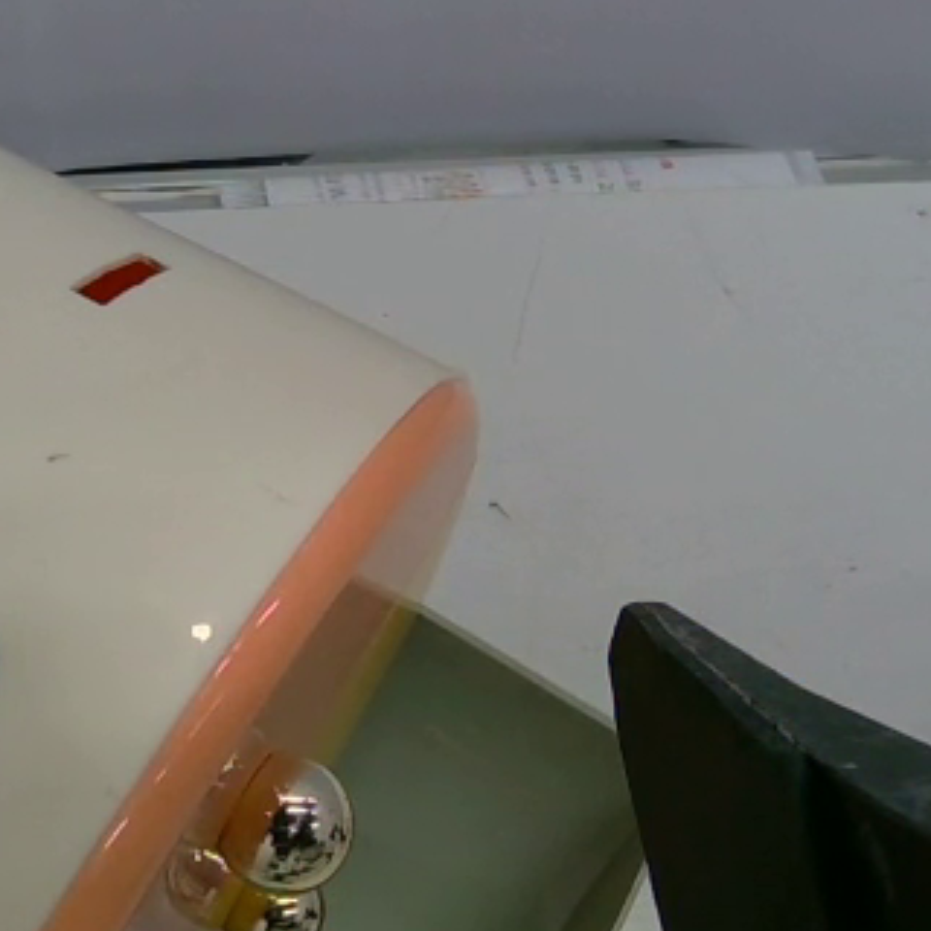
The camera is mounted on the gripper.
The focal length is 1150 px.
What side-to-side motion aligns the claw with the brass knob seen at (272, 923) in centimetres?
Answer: 0.8 cm left.
